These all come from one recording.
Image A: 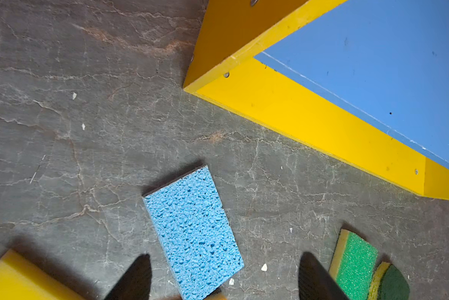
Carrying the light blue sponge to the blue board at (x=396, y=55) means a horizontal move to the right in the frame.
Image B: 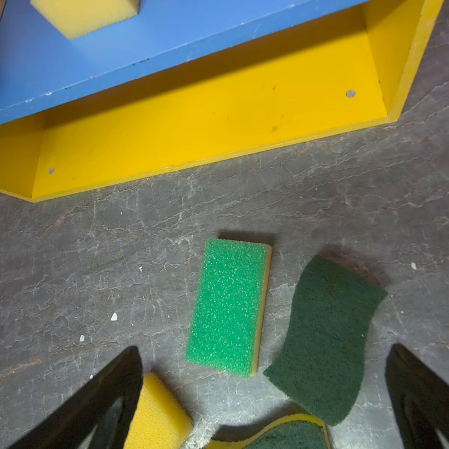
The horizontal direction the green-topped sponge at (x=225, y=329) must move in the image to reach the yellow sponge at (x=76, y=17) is left.
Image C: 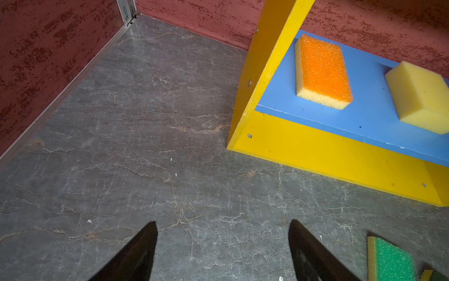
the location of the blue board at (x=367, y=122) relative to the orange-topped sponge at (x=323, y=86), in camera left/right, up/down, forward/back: 0.074 metres right, 0.043 metres down and 0.017 metres forward
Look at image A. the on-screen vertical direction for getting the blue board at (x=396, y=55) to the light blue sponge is down
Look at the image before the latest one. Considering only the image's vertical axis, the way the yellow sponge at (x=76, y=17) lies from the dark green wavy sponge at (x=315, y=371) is up.
